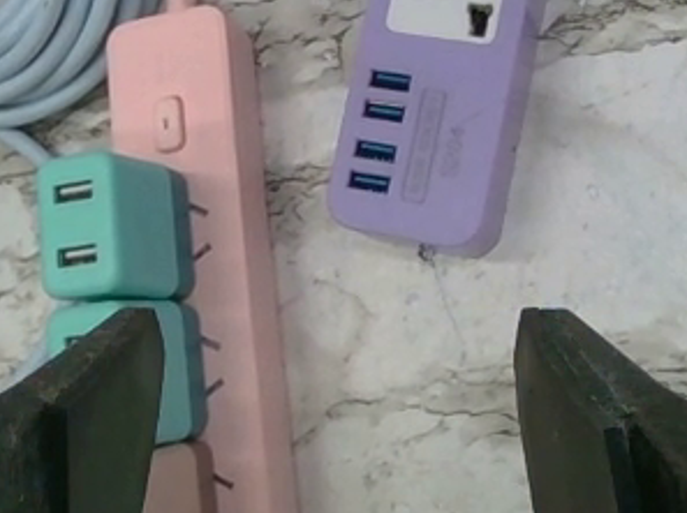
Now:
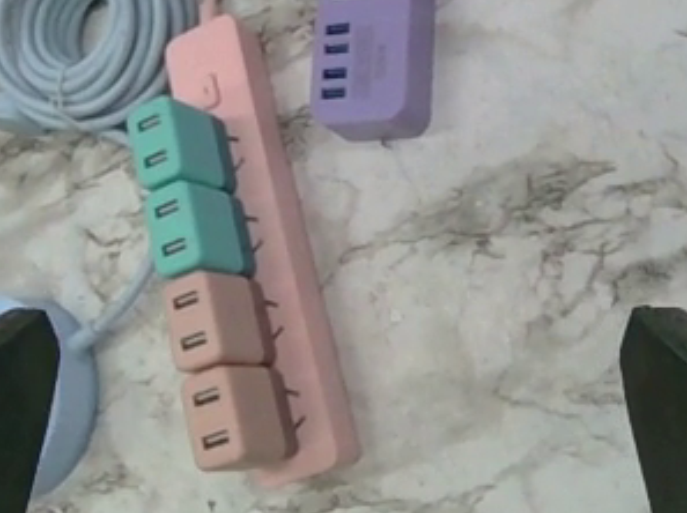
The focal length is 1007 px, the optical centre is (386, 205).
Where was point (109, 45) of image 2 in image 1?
[22, 13]
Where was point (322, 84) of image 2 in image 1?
[353, 162]
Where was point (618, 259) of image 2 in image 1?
out of view
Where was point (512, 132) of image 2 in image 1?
[623, 289]
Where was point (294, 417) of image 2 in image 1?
out of view
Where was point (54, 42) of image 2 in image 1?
out of view
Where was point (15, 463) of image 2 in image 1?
on the gripper
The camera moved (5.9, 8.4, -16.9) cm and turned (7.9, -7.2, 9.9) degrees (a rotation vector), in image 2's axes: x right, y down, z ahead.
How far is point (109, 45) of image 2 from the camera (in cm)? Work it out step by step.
Same point in image 1: (22, 13)
Lens distortion: small
With the camera's turn undone = (22, 13) rotated by (-7.9, 7.2, -9.9) degrees = (148, 209)
Shift in y = 209 - 45 = 164 px
Pixels from centre = 209 - 205 = 4 px
Depth = (focal length * move down - pixels from centre * move ahead) / shift = (1007 * 8.4 - 4 * (-16.9)) / 164 = (8458.8 - (-67.6)) / 164 = 8526.4 / 164 = 52.0 cm
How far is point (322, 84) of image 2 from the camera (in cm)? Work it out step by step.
Same point in image 1: (353, 162)
Lens distortion: small
With the camera's turn undone = (353, 162) rotated by (-7.9, 7.2, -9.9) degrees = (485, 296)
Shift in y = 296 - 84 = 212 px
Pixels from centre = 296 - 205 = 91 px
Depth = (focal length * move down - pixels from centre * move ahead) / shift = (1007 * 8.4 - 91 * (-16.9)) / 212 = (8458.8 - (-1537.9)) / 212 = 9996.7 / 212 = 47.2 cm
